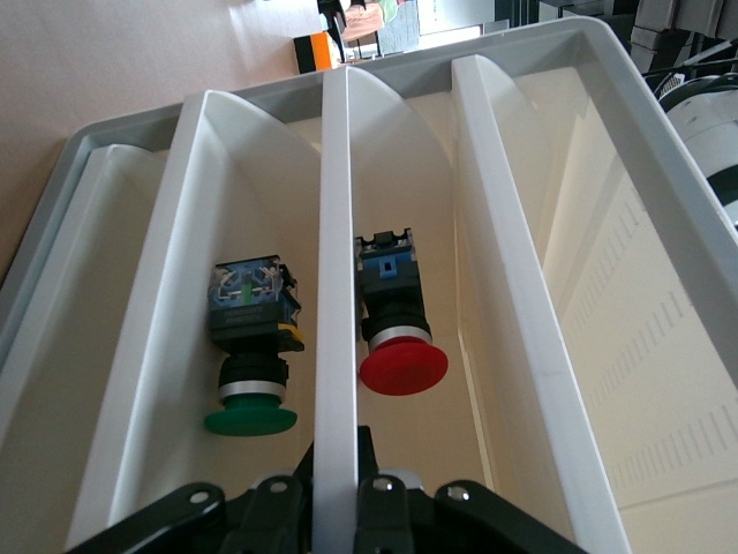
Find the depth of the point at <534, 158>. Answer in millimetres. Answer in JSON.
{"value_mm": 259}

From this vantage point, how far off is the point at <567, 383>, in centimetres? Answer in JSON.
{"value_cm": 12.9}

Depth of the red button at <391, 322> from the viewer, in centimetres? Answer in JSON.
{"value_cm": 19.5}

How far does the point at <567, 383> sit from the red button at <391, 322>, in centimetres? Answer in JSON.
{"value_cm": 8.3}

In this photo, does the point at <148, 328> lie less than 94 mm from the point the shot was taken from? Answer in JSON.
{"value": false}

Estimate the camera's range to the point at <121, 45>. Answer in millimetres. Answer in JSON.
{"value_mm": 303}

